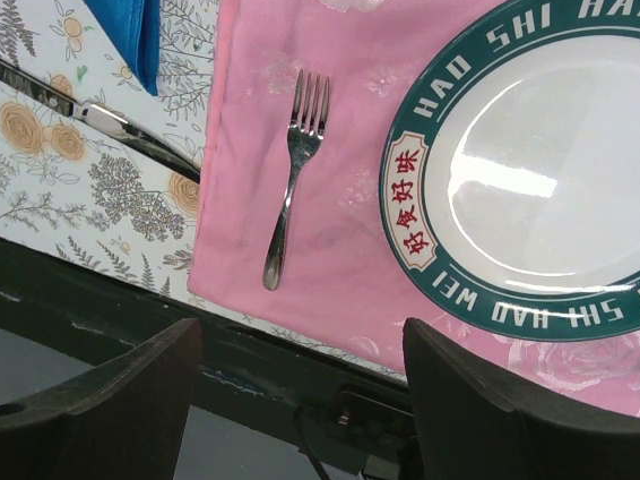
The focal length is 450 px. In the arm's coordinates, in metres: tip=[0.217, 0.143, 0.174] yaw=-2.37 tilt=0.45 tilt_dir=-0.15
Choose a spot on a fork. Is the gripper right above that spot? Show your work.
Fork: pixel (305, 135)
Going straight down, the gripper lands at: (372, 182)
Error right in the picture ~ -0.044 m
Error up in the picture ~ 0.026 m
Picture right, in the arm's axes = (cos(yaw), sin(yaw)) = (cos(-2.37), sin(-2.37)) = (-0.717, -0.697)
Picture up, in the arm's axes = (-sin(yaw), cos(yaw)) = (0.697, -0.717)
Move = error right * picture right + error up * picture up = -0.044 * (-0.717, -0.697) + 0.026 * (0.697, -0.717) = (0.050, 0.012) m
Goal = tip + move = (0.217, 0.143) + (0.050, 0.012) = (0.267, 0.155) m
Distance to move = sqrt(0.050**2 + 0.012**2) = 0.051 m
Lined up (within 0.02 m)? 0.051 >= 0.02, so no
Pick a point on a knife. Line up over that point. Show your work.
Knife: pixel (117, 127)
Going straight down, the gripper lands at: (372, 182)
Error right in the picture ~ -0.181 m
Error up in the picture ~ 0.023 m
Picture right, in the arm's axes = (cos(yaw), sin(yaw)) = (cos(-2.37), sin(-2.37)) = (-0.717, -0.697)
Picture up, in the arm's axes = (-sin(yaw), cos(yaw)) = (0.697, -0.717)
Move = error right * picture right + error up * picture up = -0.181 * (-0.717, -0.697) + 0.023 * (0.697, -0.717) = (0.146, 0.110) m
Goal = tip + move = (0.217, 0.143) + (0.146, 0.110) = (0.363, 0.253) m
Distance to move = sqrt(0.146**2 + 0.110**2) = 0.183 m
Lined up before the move (within 0.02 m)? 0.183 >= 0.02, so no
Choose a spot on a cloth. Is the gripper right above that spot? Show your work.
Cloth: pixel (129, 17)
Going straight down, the gripper lands at: (372, 182)
Error right in the picture ~ -0.154 m
Error up in the picture ~ 0.091 m
Picture right, in the arm's axes = (cos(yaw), sin(yaw)) = (cos(-2.37), sin(-2.37)) = (-0.717, -0.697)
Picture up, in the arm's axes = (-sin(yaw), cos(yaw)) = (0.697, -0.717)
Move = error right * picture right + error up * picture up = -0.154 * (-0.717, -0.697) + 0.091 * (0.697, -0.717) = (0.174, 0.042) m
Goal = tip + move = (0.217, 0.143) + (0.174, 0.042) = (0.391, 0.185) m
Distance to move = sqrt(0.174**2 + 0.042**2) = 0.179 m
Lined up (within 0.02 m)? 0.179 >= 0.02, so no
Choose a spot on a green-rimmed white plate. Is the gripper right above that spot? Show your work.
Green-rimmed white plate: pixel (524, 172)
Going straight down, the gripper lands at: (372, 182)
Error right in the picture ~ 0.085 m
Error up in the picture ~ 0.015 m
Picture right, in the arm's axes = (cos(yaw), sin(yaw)) = (cos(-2.37), sin(-2.37)) = (-0.717, -0.697)
Picture up, in the arm's axes = (-sin(yaw), cos(yaw)) = (0.697, -0.717)
Move = error right * picture right + error up * picture up = 0.085 * (-0.717, -0.697) + 0.015 * (0.697, -0.717) = (-0.050, -0.070) m
Goal = tip + move = (0.217, 0.143) + (-0.050, -0.070) = (0.167, 0.073) m
Distance to move = sqrt((-0.050)**2 + (-0.070)**2) = 0.086 m
Lined up (within 0.02 m)? 0.086 >= 0.02, so no
